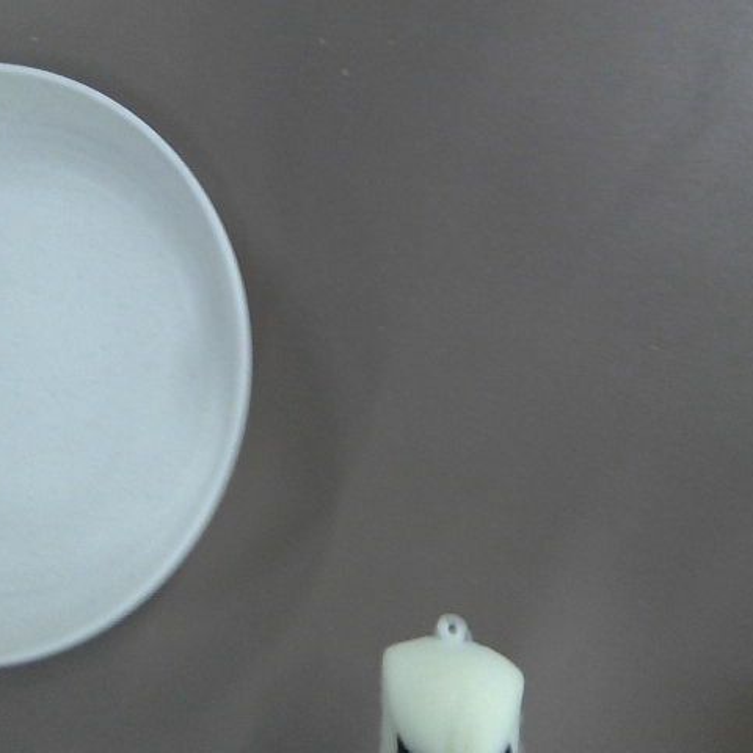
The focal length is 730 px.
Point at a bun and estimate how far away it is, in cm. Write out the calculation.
Position in the image: (452, 698)
Edges: (381, 683), (524, 683)
Span in pixels = 524 - 381 = 143 px
True span ≈ 2.9 cm
Depth = focal length * true span / span in pixels = 730 * 2.9 / 143 = 14.8 cm
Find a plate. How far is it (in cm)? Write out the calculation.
Position in the image: (44, 361)
Edges: (69, 80), (69, 648)
Span in pixels = 648 - 80 = 568 px
True span ≈ 18.8 cm
Depth = focal length * true span / span in pixels = 730 * 18.8 / 568 = 24.2 cm
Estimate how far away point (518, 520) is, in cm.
25.0
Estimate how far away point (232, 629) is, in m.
0.257
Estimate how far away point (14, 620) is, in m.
0.248
